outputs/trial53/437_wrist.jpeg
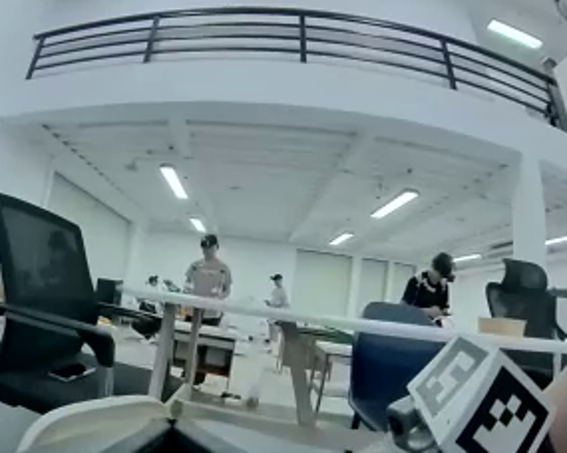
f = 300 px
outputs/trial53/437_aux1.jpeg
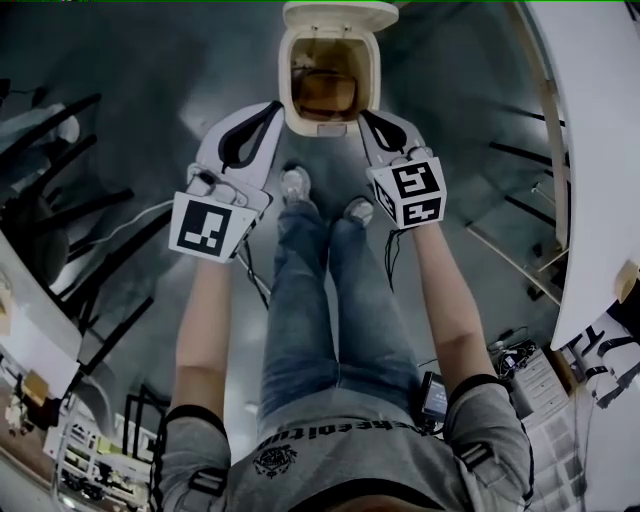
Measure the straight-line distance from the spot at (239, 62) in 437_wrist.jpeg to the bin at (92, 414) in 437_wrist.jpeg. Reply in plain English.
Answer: The spot at (239, 62) in 437_wrist.jpeg and the bin at (92, 414) in 437_wrist.jpeg sit about 2.87 m from each other.
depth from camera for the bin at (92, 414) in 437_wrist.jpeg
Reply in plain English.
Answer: The distance from the camera to the bin at (92, 414) in 437_wrist.jpeg comes out to 0.20 m.
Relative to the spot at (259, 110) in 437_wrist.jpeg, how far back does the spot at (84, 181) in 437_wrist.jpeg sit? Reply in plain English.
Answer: Relative to the spot at (259, 110) in 437_wrist.jpeg, the spot at (84, 181) in 437_wrist.jpeg is further back by 1.47 m.
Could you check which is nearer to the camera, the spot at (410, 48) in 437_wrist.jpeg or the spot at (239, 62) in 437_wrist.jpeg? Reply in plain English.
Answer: Looking at the spot at (410, 48) in 437_wrist.jpeg and the spot at (239, 62) in 437_wrist.jpeg, the camera sits closer to the spot at (239, 62) in 437_wrist.jpeg.
